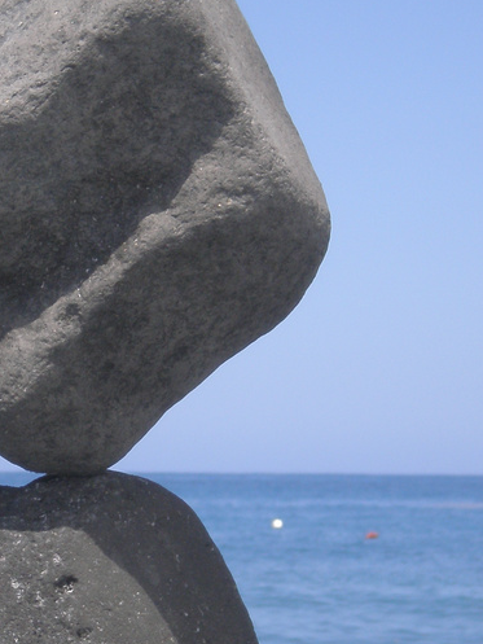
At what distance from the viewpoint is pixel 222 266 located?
4313 mm

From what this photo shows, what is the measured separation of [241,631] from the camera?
179 inches

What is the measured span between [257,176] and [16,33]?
3.14 ft

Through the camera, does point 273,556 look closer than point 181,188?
No

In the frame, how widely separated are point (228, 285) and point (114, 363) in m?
0.48

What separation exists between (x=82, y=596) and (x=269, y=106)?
5.97 ft

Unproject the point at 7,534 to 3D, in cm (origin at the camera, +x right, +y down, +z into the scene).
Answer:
(-81, 73, 422)

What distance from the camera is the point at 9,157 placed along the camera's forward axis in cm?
411

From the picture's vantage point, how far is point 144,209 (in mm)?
4271

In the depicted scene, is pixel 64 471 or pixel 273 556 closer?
pixel 64 471

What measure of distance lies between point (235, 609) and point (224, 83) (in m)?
1.88

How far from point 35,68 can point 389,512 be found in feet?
169

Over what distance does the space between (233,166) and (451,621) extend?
41.6 feet

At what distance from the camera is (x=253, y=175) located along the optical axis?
4171 mm

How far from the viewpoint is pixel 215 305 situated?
14.5 ft

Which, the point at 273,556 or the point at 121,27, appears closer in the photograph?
the point at 121,27

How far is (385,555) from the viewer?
28783mm

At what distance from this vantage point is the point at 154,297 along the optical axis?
430 centimetres

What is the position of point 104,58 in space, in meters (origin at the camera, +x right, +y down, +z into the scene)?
(-0.44, -0.83, 4.07)

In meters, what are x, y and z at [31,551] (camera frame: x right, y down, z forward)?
(-0.71, 0.78, 4.18)

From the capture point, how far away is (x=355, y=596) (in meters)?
19.1
